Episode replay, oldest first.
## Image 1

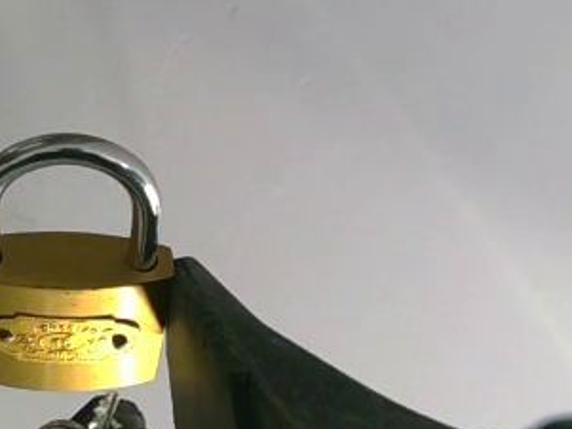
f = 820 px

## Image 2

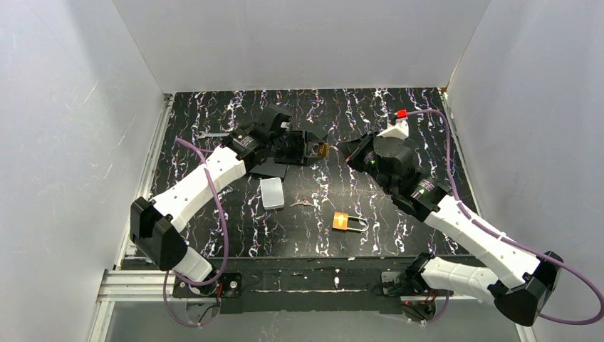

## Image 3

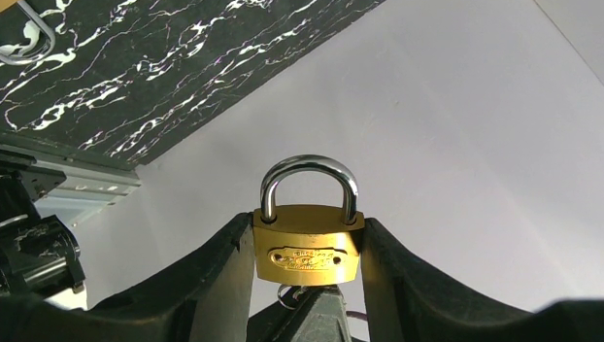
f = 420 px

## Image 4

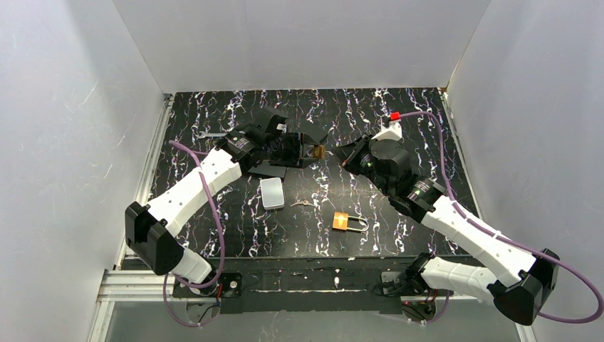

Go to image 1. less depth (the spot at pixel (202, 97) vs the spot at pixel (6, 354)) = spot at pixel (6, 354)
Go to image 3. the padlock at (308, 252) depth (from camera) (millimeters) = 144
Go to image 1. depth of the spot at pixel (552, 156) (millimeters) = 745
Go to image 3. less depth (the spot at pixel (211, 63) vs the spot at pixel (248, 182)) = spot at pixel (211, 63)
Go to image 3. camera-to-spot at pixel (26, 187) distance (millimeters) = 513
